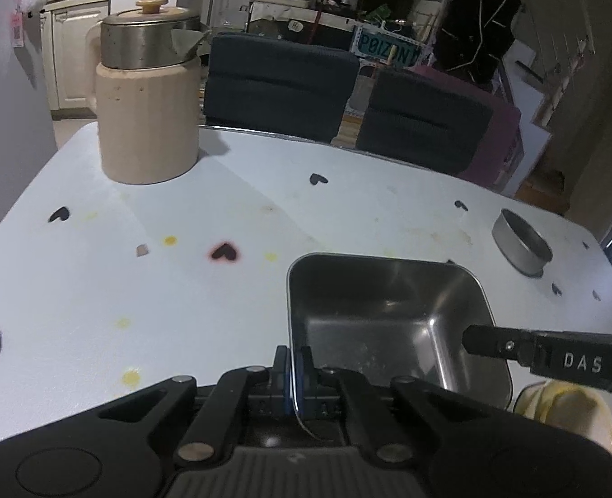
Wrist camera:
viewer distance to pixel (257, 181) - 17.7 in
real distance pixel (217, 67) to pixel (257, 181) - 20.3 in
Distance (pixel (177, 301), pixel (129, 35)) - 11.5 in
nearer to lens (pixel (217, 67) / pixel (386, 49)) - pixel (217, 67)
depth to pixel (129, 35) - 10.9 in
which nearer pixel (394, 144) or pixel (530, 187) - pixel (394, 144)
